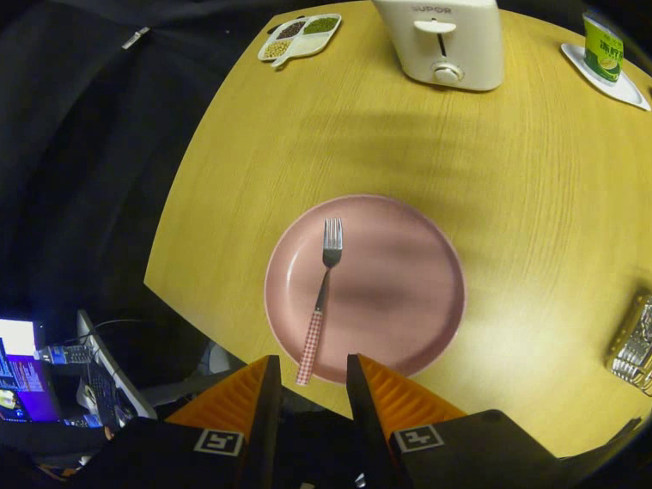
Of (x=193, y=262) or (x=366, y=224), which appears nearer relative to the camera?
(x=366, y=224)

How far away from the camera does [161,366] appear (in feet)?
3.242

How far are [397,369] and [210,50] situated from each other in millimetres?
1094

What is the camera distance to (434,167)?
273 mm

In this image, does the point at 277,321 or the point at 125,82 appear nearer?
the point at 277,321

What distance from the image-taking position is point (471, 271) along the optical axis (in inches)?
9.40

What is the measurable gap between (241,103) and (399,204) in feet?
1.255

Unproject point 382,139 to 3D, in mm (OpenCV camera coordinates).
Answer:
(67, -141, 305)

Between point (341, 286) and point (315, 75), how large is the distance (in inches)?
14.71

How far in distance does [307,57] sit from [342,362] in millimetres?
543

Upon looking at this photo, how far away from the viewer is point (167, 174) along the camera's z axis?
2.627 ft

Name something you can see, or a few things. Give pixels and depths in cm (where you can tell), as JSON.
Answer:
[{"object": "yellow wood-grain table", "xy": [530, 188], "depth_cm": 22.0}, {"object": "pink plate", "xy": [393, 290], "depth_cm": 26.5}, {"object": "white coaster", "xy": [628, 94]}, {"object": "divided snack dish", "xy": [300, 37]}, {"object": "white toaster", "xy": [439, 28]}]

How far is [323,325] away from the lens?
0.951 ft

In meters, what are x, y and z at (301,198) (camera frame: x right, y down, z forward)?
(-0.030, -0.065, 0.341)

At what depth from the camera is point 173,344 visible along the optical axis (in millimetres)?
1026

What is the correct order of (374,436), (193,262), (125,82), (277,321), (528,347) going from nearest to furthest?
(374,436), (528,347), (277,321), (193,262), (125,82)

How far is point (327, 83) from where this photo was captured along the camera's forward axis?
1.184ft

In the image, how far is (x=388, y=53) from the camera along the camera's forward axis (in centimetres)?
32.4
